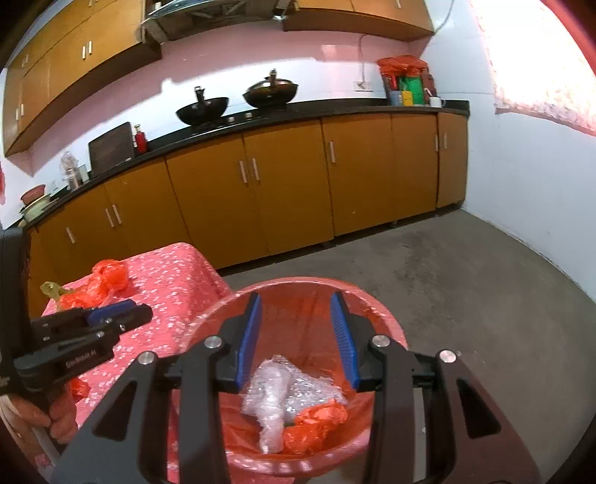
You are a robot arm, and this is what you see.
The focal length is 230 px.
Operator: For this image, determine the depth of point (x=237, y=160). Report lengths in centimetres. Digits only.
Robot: 97.4
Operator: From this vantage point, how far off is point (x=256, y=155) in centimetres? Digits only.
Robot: 98.5
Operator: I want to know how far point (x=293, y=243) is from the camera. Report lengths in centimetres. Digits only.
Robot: 124.5
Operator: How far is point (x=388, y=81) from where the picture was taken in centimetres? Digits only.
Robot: 131.3
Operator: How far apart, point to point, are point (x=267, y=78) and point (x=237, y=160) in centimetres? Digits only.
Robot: 57.2
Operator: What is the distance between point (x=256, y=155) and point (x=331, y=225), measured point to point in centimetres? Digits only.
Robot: 55.0
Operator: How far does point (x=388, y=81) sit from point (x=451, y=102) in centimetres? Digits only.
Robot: 51.0
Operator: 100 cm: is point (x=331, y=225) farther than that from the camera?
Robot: yes
